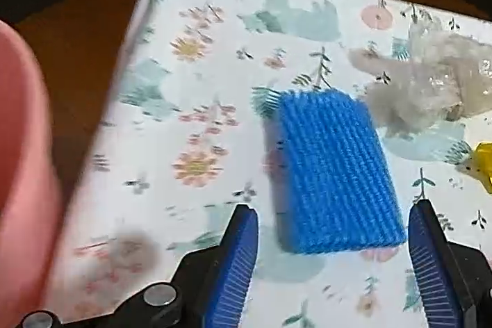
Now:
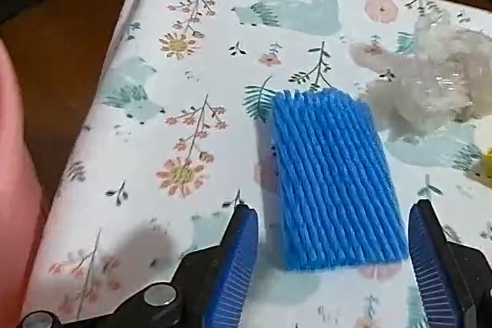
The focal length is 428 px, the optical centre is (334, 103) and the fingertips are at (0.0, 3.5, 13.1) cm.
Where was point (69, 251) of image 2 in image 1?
[92, 237]
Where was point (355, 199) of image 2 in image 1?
[356, 189]
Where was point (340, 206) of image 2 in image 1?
[342, 195]
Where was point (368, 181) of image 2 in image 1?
[368, 173]
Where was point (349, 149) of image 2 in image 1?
[350, 144]
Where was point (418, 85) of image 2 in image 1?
[412, 86]
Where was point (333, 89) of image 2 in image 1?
[333, 90]
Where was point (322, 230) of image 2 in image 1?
[326, 216]
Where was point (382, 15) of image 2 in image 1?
[378, 22]
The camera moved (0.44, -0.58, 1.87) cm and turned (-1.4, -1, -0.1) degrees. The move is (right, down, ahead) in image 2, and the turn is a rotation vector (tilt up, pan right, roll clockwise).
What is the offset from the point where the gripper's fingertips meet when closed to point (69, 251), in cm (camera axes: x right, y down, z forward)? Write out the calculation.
Match in image 1: (92, 237)
Lens distortion: too large to triangulate
Estimated depth ≈ 13.3 cm
Right of the camera ≈ -10.1 cm
Down from the camera ≈ 5.7 cm
From the fingertips = (right, down, depth) - fingertips = (-10.1, 5.7, 13.3) - (0.0, 3.5, 13.1) = (-10.1, 2.2, 0.2) cm
Would closing now pinch that exact spot? no
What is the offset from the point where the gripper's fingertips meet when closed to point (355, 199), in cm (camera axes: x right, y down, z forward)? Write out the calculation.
Match in image 1: (356, 189)
Lens distortion: small
Corrected for the turn = (356, 189) rotated by (1.4, 1, 0.1) degrees = (363, 178)
Disparity in y = 178 - 199 = -21 px
Pixels from centre = 178 - 103 = 75 px
Depth = (focal length · move down - pixels from centre · move ahead) / disparity = (428 · (-0.58) - 75 · 1.87) / (-21) = (-248.24 - 140.25) / (-21) = -388.49 / (-21) = 18.5 cm
Right of the camera ≈ 0.9 cm
Down from the camera ≈ 4.3 cm
From the fingertips = (right, down, depth) - fingertips = (0.9, 4.3, 18.5) - (0.0, 3.5, 13.1) = (0.9, 0.8, 5.4) cm
Would closing now pinch that exact spot? no
